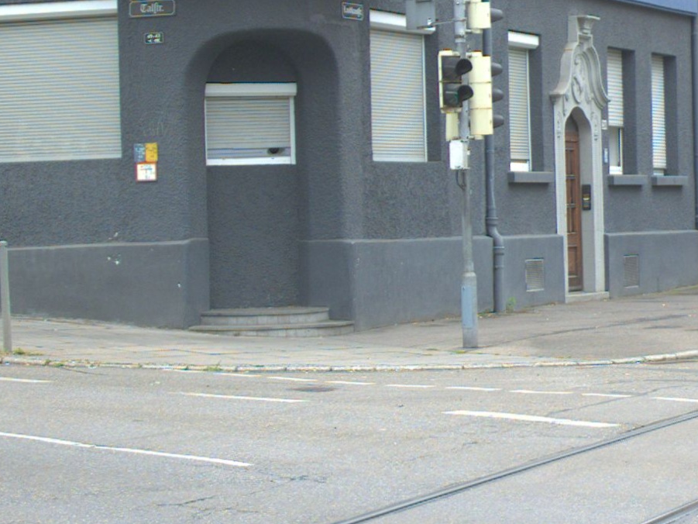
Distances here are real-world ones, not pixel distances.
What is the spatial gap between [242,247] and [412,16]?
3384mm

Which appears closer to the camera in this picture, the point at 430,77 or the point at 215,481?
the point at 215,481

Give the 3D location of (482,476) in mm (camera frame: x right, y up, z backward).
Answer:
(754, -1204, -15035)

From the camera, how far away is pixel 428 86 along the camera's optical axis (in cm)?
3099

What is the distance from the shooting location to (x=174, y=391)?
20410 millimetres

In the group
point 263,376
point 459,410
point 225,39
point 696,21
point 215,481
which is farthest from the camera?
point 696,21

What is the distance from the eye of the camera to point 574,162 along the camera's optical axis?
1374 inches

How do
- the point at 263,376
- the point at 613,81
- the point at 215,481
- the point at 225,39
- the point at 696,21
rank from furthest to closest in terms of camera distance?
the point at 696,21
the point at 613,81
the point at 225,39
the point at 263,376
the point at 215,481

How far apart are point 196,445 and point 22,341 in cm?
1003

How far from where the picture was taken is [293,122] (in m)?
29.3

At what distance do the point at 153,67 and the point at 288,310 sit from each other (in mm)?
2952

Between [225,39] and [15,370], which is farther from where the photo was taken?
[225,39]

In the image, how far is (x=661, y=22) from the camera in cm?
3817

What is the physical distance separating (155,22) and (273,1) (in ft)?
4.54

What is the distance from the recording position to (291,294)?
29267mm

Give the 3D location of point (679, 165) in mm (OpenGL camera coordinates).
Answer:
(4931, 1431, -39419)

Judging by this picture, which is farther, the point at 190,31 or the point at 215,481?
the point at 190,31

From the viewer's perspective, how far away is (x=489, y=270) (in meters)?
27.2

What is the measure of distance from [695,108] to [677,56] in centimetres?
88

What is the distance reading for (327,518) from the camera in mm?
12917

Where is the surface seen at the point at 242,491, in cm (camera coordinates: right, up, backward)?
(-55, -119, -1389)

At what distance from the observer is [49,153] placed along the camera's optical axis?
96.4 feet

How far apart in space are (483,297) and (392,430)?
563 inches
